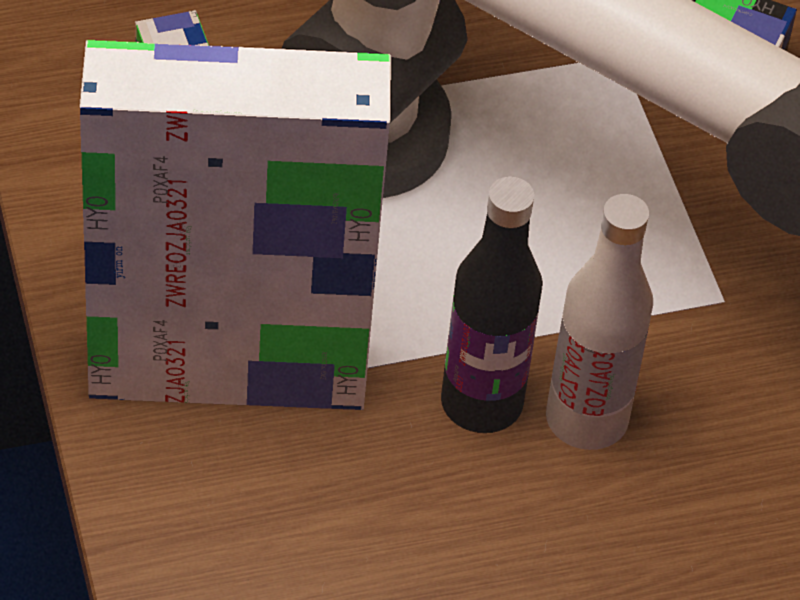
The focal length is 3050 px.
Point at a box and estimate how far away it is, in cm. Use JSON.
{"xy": [231, 222], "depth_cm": 201.3}
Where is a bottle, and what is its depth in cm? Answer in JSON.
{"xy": [603, 333], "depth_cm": 206.5}
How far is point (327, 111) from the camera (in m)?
1.934
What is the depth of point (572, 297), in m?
2.071
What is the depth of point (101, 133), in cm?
194.3
